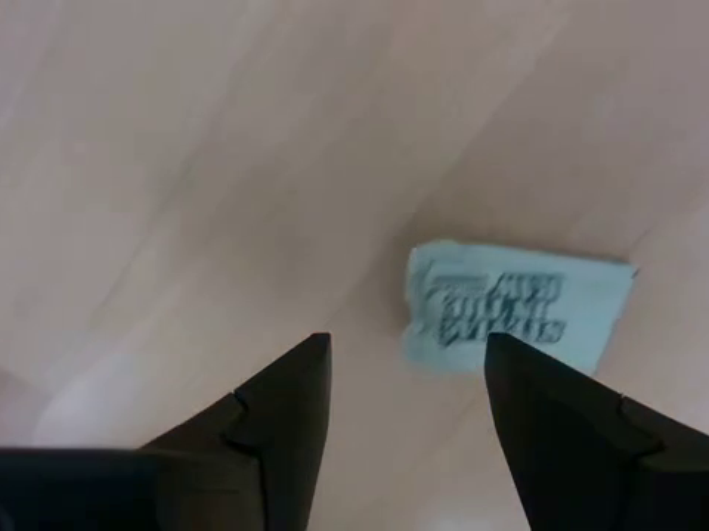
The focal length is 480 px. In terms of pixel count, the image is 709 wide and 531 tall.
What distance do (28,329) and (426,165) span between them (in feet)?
0.349

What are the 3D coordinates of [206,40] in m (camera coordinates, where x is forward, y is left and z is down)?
(0.099, 0.031, -0.047)

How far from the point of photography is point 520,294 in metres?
0.121

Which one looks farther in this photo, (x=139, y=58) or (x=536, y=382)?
(x=139, y=58)

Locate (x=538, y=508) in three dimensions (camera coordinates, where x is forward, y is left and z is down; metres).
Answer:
(0.079, -0.031, 0.040)

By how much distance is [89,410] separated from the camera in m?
0.128

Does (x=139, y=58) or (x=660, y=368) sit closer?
(x=139, y=58)

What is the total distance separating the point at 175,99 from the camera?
0.337ft

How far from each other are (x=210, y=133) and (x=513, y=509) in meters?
0.143

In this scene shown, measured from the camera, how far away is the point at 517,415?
8.6 cm

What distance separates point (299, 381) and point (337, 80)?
2.55 inches

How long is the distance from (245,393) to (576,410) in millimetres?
49

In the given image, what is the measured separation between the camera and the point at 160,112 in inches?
4.07

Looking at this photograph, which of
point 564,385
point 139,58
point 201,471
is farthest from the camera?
point 139,58

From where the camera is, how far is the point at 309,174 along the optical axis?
0.110m

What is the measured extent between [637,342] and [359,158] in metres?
0.093

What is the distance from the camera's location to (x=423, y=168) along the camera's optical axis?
0.112 m

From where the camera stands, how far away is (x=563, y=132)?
11.1 centimetres

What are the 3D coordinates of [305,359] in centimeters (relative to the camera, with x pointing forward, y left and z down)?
(8.8, 0.9, 1.7)

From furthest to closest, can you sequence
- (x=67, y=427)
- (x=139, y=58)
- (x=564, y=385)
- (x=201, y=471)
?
(x=67, y=427)
(x=139, y=58)
(x=564, y=385)
(x=201, y=471)

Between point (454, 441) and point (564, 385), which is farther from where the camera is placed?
point (454, 441)

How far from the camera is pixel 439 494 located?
0.147 metres

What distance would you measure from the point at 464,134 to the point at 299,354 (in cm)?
6.2
